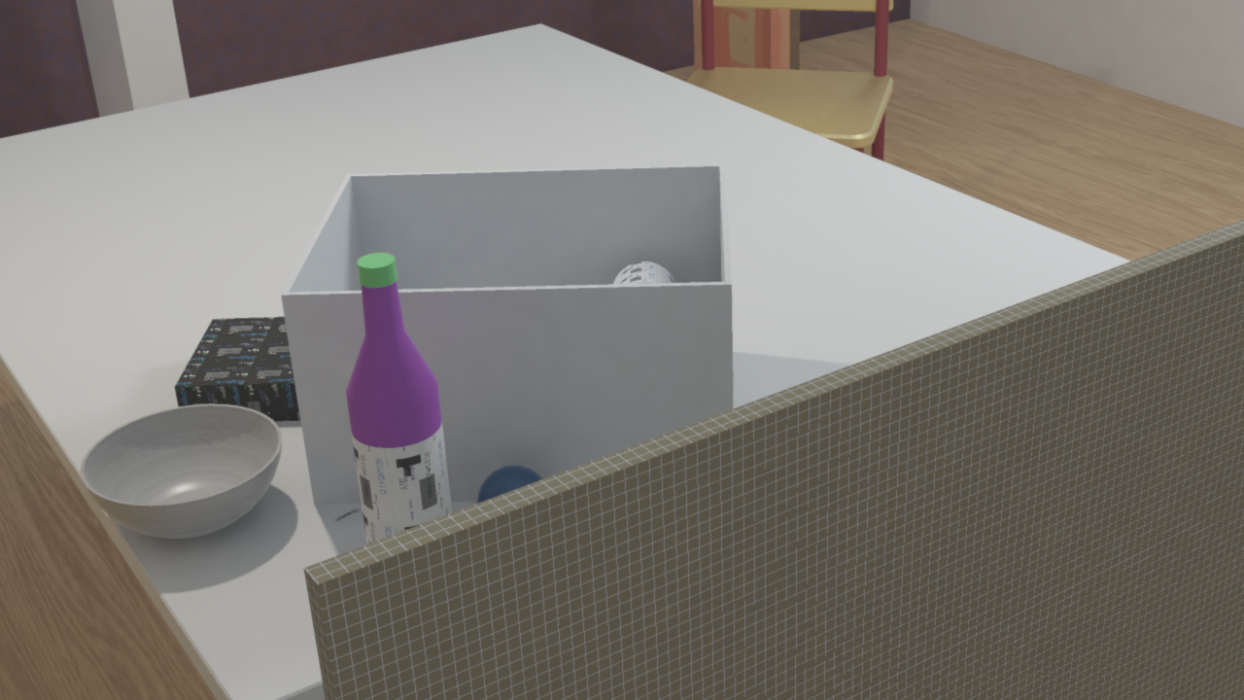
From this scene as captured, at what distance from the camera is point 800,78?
3.388 meters

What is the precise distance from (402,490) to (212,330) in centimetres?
53.2

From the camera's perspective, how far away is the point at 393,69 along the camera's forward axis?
2751 millimetres

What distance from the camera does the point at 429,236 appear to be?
66.12 inches

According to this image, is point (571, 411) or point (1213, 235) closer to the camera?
point (1213, 235)

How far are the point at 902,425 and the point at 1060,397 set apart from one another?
0.545 ft

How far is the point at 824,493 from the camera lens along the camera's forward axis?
1091mm

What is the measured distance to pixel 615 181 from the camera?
1.642m

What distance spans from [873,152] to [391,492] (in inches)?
92.51

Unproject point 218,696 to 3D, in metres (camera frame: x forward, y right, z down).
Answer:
(1.274, -0.329, 0.282)

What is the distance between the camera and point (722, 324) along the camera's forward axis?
138.6cm

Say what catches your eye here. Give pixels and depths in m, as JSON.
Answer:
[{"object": "bottle", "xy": [394, 414], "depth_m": 1.267}]

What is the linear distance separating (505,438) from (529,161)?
36.49 inches

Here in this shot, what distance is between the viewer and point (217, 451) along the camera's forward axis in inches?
60.40

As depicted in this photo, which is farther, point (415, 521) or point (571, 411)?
point (571, 411)

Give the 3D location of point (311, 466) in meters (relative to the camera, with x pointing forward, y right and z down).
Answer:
(1.470, -0.292, 0.109)

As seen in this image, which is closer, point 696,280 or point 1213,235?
point 1213,235

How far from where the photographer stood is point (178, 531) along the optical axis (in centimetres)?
140.2
